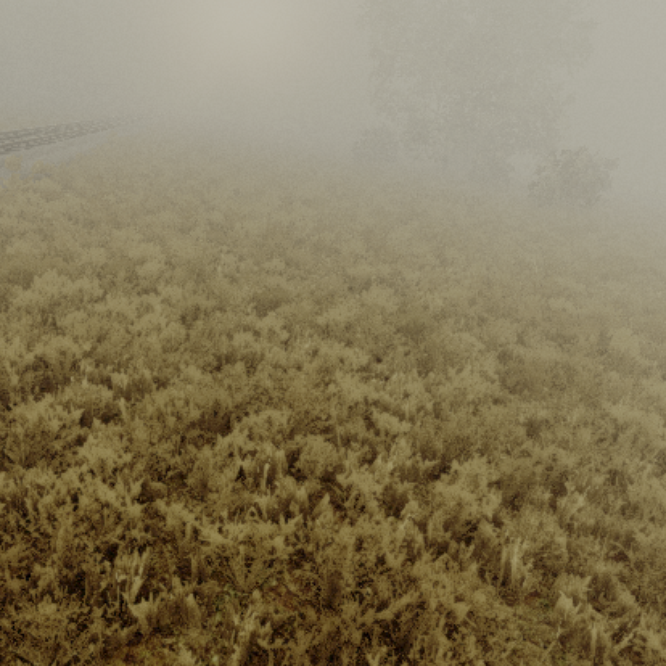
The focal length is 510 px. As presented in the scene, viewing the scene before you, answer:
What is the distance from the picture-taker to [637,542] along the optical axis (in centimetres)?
442

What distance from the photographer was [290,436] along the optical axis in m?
5.41

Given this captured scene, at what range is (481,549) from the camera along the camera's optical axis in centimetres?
451

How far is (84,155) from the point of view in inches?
801

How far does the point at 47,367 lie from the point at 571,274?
12234 millimetres

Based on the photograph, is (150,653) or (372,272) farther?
(372,272)

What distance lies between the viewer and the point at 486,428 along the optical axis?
5.55m

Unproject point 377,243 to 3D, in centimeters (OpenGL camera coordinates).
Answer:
(106, 227, -1298)

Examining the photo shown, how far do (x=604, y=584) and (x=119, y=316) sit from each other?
19.8ft

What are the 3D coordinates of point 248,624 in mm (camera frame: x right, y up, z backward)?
(-534, -1794, -3224)

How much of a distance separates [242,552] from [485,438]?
3.11 m

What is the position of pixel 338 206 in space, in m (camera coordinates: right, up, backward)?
(0.14, 4.49, -18.09)

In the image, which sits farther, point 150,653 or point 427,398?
point 427,398

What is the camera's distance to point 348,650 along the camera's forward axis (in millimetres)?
2946

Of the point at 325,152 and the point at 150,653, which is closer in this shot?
the point at 150,653

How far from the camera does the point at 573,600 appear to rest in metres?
4.21

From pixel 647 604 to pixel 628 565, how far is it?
2.70 ft

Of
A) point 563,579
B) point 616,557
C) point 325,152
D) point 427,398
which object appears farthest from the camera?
point 325,152

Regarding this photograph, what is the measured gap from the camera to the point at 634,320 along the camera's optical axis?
32.7 ft

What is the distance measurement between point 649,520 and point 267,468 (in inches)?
139

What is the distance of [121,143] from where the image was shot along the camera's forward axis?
83.9 ft

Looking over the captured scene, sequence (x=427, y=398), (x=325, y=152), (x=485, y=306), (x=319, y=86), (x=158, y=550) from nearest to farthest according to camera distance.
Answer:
(x=158, y=550), (x=427, y=398), (x=485, y=306), (x=325, y=152), (x=319, y=86)
